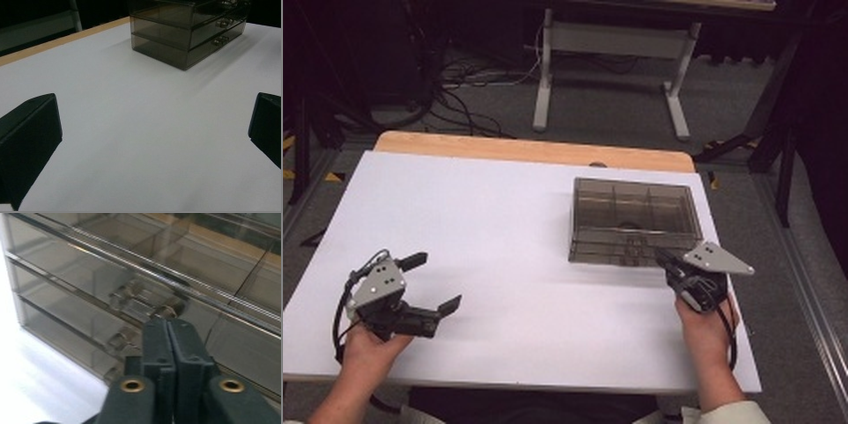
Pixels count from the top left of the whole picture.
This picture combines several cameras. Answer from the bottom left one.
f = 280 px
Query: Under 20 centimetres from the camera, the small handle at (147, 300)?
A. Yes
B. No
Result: A
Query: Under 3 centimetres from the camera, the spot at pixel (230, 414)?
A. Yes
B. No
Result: B
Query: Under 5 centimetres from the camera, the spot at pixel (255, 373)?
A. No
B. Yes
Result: A
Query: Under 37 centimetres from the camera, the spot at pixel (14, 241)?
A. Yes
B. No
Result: A
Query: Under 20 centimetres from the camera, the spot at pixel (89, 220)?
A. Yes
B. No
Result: B
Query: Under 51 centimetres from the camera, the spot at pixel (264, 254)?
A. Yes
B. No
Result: A
